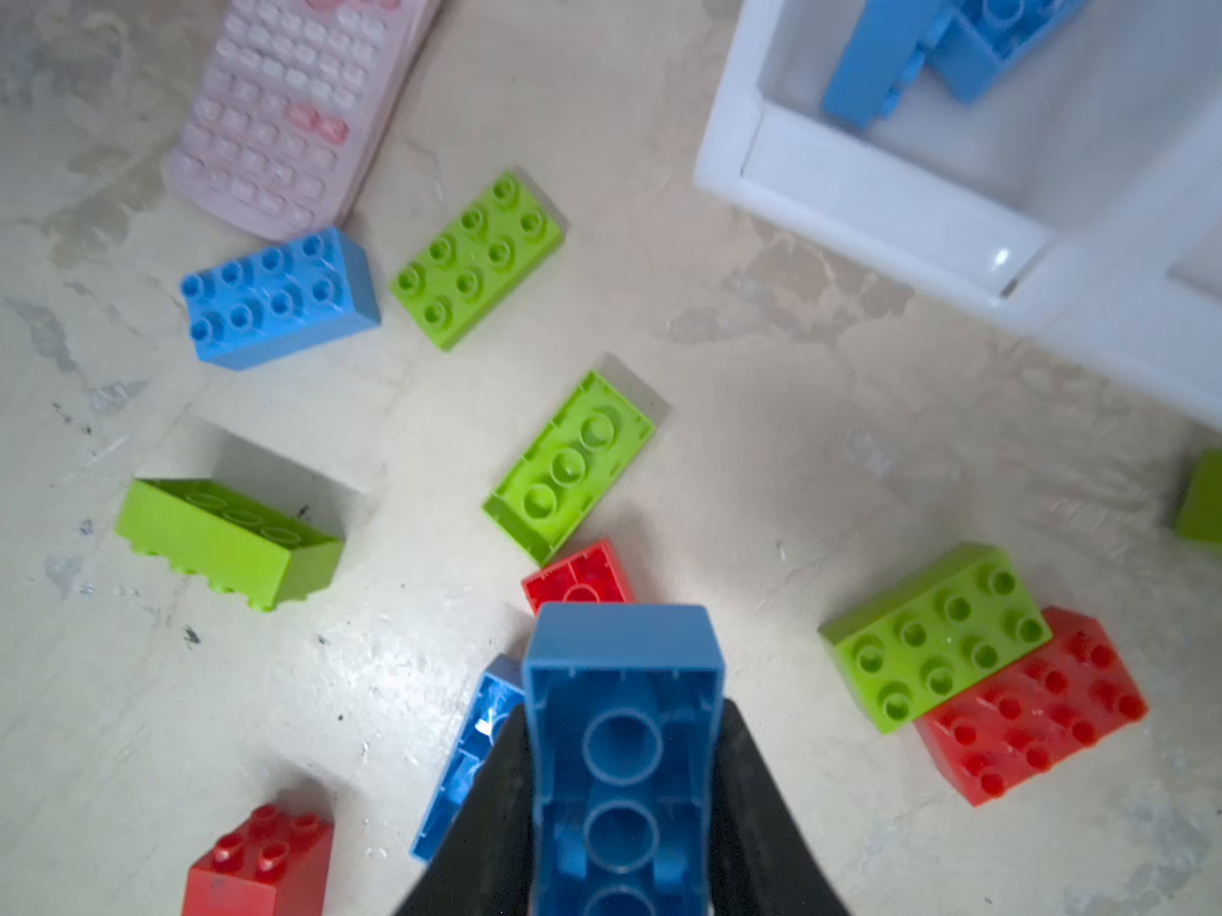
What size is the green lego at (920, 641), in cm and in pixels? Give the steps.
Real size ~ 6.2 cm
Endpoints: (848, 684), (1020, 583)
Size in the image = sqrt((1020 - 848)**2 + (684 - 583)**2) = 199 px
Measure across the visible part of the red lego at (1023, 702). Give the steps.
Real size ~ 6.5 cm
Endpoints: (931, 754), (1115, 652)
Size in the image = sqrt((1115 - 931)**2 + (754 - 652)**2) = 210 px
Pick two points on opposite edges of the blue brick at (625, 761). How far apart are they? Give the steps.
Real size ~ 2.8 cm
Endpoints: (534, 761), (712, 761)
Size in the image = 712 - 534 = 178 px
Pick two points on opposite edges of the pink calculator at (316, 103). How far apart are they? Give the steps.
Real size ~ 7.6 cm
Endpoints: (210, 58), (382, 132)
Size in the image = sqrt((382 - 210)**2 + (132 - 58)**2) = 187 px
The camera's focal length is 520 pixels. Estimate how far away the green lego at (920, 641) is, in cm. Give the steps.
Distance from the camera = focal length * real size / size in the image = 520 * 6.2 / 199 = 16.2 cm
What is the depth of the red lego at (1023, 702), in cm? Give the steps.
Distance from the camera = focal length * real size / size in the image = 520 * 6.5 / 210 = 16.1 cm
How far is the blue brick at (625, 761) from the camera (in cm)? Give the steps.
Distance from the camera = focal length * real size / size in the image = 520 * 2.8 / 178 = 8.2 cm
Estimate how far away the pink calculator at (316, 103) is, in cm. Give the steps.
Distance from the camera = focal length * real size / size in the image = 520 * 7.6 / 187 = 21.1 cm
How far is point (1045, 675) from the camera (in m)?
0.164
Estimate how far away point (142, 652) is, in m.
0.210
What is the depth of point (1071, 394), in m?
0.190
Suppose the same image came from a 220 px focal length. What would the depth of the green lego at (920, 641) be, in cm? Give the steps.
Distance from the camera = focal length * real size / size in the image = 220 * 6.2 / 199 = 6.9 cm
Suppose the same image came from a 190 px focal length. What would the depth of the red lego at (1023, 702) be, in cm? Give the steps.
Distance from the camera = focal length * real size / size in the image = 190 * 6.5 / 210 = 5.9 cm
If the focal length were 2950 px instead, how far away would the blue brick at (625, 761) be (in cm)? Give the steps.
Distance from the camera = focal length * real size / size in the image = 2950 * 2.8 / 178 = 46.4 cm
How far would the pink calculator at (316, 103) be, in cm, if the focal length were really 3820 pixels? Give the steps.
Distance from the camera = focal length * real size / size in the image = 3820 * 7.6 / 187 = 155.3 cm
